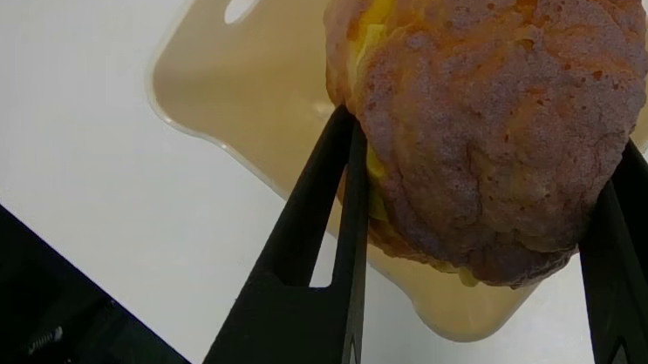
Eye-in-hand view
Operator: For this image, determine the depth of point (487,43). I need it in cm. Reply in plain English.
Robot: The depth is 8.5 centimeters.
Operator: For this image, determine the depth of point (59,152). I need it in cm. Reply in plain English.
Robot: The depth is 32.0 centimeters.
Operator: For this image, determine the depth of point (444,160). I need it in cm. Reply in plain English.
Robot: The depth is 8.9 centimeters.
